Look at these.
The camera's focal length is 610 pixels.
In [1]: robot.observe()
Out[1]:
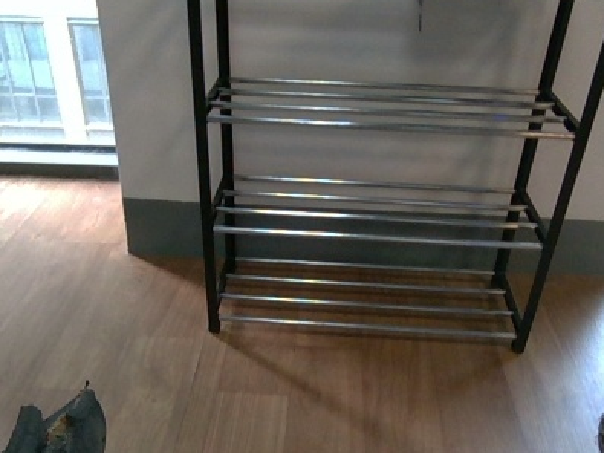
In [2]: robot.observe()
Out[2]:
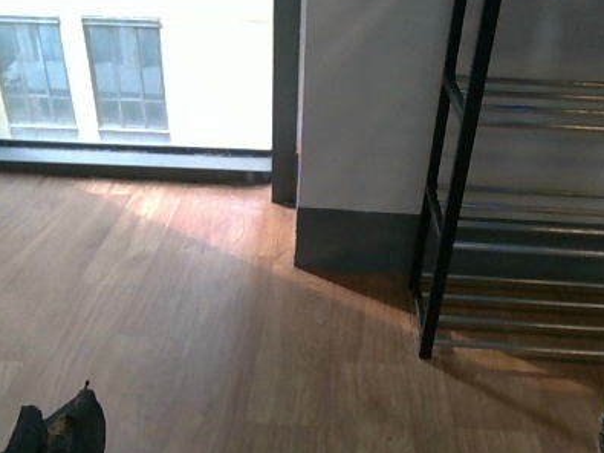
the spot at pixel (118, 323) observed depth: 37 inches
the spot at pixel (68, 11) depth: 56 inches
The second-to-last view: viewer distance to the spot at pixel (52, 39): 59 inches
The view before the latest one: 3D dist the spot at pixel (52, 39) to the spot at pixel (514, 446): 53 inches
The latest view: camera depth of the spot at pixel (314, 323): 37 inches
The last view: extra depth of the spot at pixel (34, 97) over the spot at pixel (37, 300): 20 inches
